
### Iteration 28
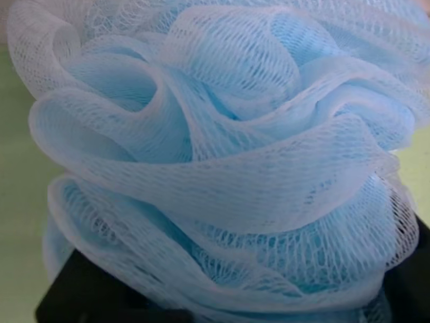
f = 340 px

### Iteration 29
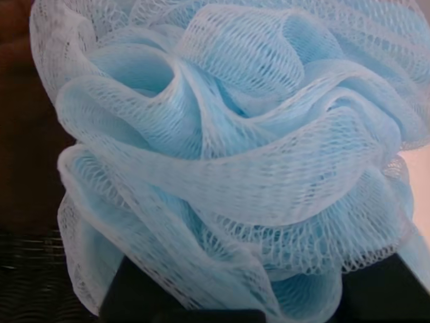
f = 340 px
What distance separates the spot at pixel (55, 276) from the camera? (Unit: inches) 9.2 inches
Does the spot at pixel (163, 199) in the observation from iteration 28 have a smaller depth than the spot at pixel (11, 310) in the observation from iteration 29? yes
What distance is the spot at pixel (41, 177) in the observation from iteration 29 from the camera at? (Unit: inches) 7.4 inches
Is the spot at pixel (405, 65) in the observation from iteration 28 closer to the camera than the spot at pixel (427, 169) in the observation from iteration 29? yes
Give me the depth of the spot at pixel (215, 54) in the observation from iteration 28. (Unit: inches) 3.1 inches
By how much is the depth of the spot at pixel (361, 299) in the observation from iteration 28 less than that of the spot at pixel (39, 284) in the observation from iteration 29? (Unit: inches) 5.8 inches
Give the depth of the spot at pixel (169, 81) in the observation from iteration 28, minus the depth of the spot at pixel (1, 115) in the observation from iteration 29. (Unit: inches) -3.2 inches
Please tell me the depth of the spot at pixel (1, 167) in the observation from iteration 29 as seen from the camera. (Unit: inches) 7.0 inches
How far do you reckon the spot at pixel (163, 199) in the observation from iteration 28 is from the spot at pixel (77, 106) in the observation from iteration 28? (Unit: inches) 1.3 inches
